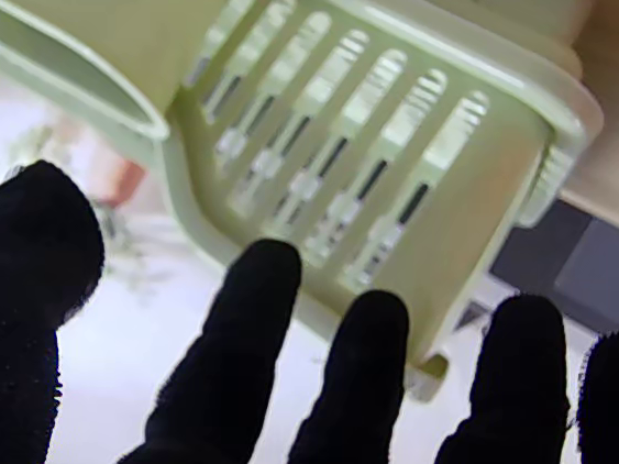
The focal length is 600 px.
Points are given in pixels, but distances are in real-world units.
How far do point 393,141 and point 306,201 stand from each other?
0.045 m

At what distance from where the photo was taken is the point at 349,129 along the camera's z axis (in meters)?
0.265

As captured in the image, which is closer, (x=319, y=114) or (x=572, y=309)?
(x=319, y=114)

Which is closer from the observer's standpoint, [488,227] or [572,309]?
[488,227]

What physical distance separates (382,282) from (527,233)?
0.471 metres

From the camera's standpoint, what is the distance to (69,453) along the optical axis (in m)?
0.782

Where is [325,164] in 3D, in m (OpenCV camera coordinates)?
(0.007, -0.029, 0.264)

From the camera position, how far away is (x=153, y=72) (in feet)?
0.786

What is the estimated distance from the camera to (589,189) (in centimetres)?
51.6

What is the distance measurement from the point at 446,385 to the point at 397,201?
48.1 centimetres

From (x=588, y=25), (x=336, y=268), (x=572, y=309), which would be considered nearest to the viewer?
(x=336, y=268)

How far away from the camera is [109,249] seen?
2.772 ft

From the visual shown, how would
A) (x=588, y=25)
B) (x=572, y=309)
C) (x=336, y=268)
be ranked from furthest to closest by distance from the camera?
(x=572, y=309)
(x=588, y=25)
(x=336, y=268)

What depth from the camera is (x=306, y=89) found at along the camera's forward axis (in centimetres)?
27.2

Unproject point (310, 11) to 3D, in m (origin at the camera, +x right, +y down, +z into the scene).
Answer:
(0.000, -0.102, 0.279)

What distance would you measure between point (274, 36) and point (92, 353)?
0.650 m

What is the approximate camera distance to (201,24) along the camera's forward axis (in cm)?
25.9

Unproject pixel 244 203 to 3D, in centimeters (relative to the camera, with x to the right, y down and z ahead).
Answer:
(-2.9, -1.2, 26.4)

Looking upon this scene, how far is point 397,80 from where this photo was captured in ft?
0.875

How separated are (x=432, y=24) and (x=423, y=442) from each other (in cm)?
53.7

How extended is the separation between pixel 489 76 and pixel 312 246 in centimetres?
10.2

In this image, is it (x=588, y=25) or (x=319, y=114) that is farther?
(x=588, y=25)

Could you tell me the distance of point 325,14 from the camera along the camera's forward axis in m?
0.277
